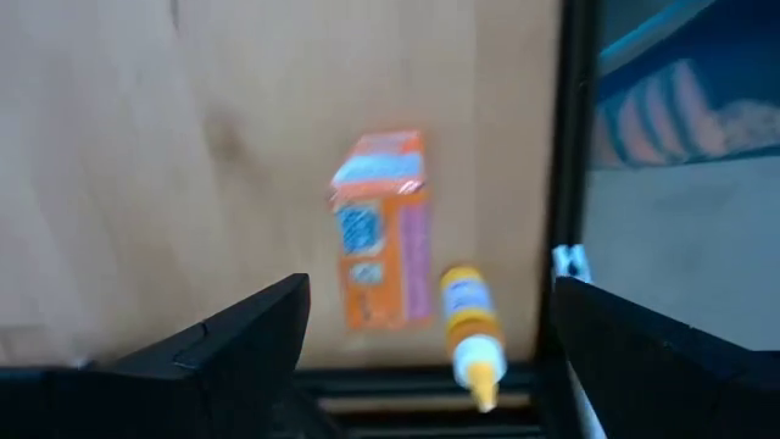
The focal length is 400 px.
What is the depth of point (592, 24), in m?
0.236
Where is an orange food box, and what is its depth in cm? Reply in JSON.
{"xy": [384, 229], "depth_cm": 15.7}
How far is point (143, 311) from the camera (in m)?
0.331
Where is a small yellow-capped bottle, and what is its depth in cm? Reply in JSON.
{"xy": [469, 332], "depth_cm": 23.4}
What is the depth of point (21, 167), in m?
0.285
